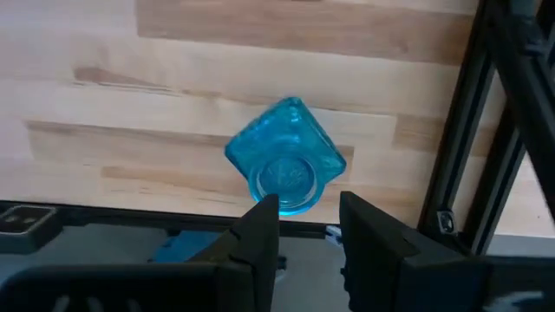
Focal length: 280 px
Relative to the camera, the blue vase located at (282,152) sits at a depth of 181 mm.
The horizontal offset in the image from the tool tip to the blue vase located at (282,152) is 11 mm to the left.
